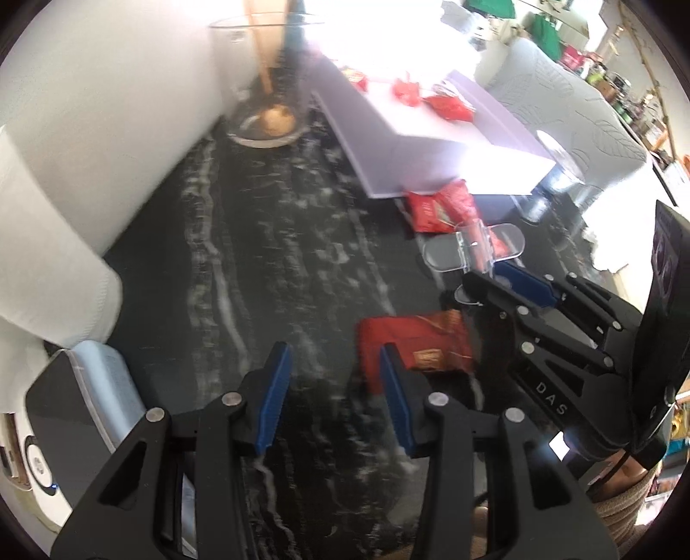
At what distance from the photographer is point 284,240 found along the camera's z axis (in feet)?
0.537

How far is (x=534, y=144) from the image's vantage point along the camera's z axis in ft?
0.704

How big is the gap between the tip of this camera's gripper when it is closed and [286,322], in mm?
31

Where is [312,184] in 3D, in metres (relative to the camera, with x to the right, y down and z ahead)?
(-0.018, -0.069, 0.188)

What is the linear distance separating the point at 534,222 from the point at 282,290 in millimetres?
270

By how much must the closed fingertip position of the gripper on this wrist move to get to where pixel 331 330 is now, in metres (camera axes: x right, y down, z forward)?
(-0.002, -0.005, 0.014)

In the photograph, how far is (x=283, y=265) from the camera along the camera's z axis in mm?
156

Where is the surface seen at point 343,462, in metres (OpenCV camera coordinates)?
(0.004, 0.096, 0.113)

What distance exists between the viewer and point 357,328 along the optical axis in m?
0.147

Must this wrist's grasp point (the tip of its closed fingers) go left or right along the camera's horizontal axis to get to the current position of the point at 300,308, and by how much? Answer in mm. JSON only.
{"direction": "left", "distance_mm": 20}

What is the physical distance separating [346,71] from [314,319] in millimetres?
281

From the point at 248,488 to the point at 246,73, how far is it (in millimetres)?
245

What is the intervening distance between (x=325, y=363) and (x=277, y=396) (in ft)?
0.164

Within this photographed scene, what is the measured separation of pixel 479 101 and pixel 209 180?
0.352 m

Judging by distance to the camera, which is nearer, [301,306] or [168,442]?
[168,442]

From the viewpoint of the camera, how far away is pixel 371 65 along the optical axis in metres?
0.267

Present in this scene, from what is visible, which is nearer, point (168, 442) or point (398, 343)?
point (168, 442)

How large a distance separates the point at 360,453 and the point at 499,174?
250 millimetres

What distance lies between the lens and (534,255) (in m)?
0.203

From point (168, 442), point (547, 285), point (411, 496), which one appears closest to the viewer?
point (168, 442)

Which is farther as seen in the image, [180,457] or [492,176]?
[492,176]

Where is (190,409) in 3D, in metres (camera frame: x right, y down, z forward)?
(-0.077, 0.070, 0.111)

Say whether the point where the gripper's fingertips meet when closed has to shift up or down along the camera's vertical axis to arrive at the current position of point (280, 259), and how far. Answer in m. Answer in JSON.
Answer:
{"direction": "up", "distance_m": 0.045}

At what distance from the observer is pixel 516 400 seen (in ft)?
0.458

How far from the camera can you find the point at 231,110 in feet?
0.531

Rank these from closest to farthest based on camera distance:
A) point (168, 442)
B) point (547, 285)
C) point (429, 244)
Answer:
point (168, 442), point (547, 285), point (429, 244)

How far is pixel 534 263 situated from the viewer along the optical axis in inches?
7.81
